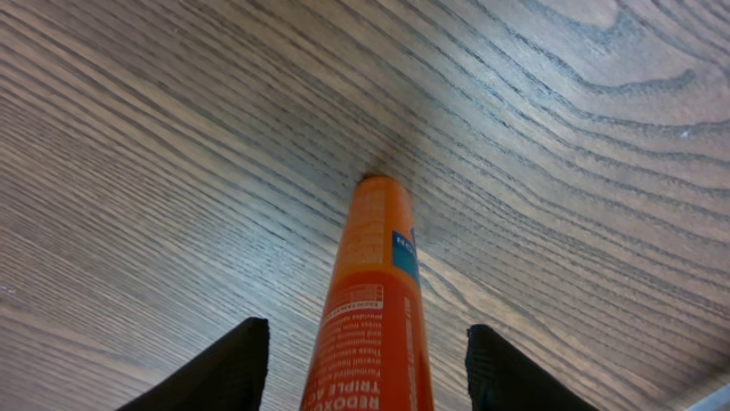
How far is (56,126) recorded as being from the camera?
0.164m

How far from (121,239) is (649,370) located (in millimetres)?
289

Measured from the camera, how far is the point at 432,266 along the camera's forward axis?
0.182 metres

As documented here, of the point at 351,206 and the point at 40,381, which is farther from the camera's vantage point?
the point at 40,381

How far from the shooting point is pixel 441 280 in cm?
18.4

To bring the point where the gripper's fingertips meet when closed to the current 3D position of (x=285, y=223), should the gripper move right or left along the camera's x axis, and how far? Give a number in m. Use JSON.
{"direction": "left", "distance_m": 0.037}

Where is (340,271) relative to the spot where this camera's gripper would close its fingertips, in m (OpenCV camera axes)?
(-0.006, -0.015, 0.010)

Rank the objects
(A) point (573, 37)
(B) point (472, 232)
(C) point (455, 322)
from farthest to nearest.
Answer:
(C) point (455, 322) → (B) point (472, 232) → (A) point (573, 37)

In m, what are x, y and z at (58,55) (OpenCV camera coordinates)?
(-0.127, -0.063, 0.152)

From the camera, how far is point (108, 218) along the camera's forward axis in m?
0.182

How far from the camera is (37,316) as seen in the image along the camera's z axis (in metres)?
0.213

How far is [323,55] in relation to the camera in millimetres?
145

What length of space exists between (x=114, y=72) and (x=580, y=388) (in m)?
0.283

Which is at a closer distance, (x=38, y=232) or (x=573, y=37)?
(x=573, y=37)

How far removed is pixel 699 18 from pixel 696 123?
0.039m

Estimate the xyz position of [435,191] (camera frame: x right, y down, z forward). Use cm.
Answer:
(3.1, -0.7, 16.6)

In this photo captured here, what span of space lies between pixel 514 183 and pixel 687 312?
11.6 cm

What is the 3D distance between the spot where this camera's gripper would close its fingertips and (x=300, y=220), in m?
0.090

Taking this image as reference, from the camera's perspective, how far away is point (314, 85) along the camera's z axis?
0.150 metres

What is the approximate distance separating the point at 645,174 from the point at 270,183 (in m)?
0.163

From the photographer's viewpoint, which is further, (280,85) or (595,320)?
(595,320)

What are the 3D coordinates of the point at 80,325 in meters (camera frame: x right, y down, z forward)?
(-0.166, 0.069, 0.213)

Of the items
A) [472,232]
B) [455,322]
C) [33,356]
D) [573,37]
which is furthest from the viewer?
[33,356]

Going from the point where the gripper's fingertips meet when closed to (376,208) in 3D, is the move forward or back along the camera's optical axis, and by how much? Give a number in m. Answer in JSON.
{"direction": "forward", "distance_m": 0.040}

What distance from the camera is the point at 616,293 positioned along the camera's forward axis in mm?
181

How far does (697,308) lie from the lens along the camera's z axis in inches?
7.16

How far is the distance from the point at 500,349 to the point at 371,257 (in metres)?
0.041
